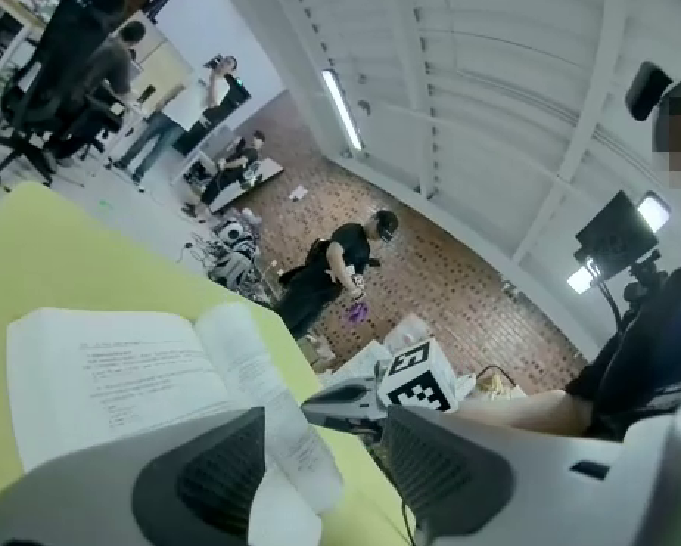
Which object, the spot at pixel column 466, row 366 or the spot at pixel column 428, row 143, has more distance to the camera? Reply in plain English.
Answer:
That would be the spot at pixel column 428, row 143.
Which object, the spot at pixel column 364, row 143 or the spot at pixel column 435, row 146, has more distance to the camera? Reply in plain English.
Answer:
That would be the spot at pixel column 364, row 143.
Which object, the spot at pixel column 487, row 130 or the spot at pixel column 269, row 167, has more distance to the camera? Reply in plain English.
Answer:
That would be the spot at pixel column 269, row 167.
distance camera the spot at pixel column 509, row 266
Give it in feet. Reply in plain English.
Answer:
7.7 feet or so.
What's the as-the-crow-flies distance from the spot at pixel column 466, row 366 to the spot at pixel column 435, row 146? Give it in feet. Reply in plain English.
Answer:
I get 8.4 feet.
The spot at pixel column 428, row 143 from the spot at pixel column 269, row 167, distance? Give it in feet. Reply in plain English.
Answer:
Best guess: 11.9 feet.
